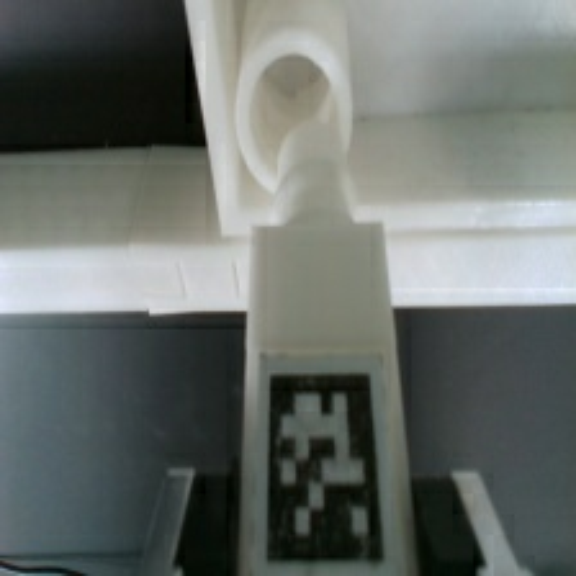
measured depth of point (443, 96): 140 mm.
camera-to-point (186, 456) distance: 269 mm.
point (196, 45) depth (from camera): 105 mm.
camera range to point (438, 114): 143 mm.
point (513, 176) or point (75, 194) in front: Point (513, 176).
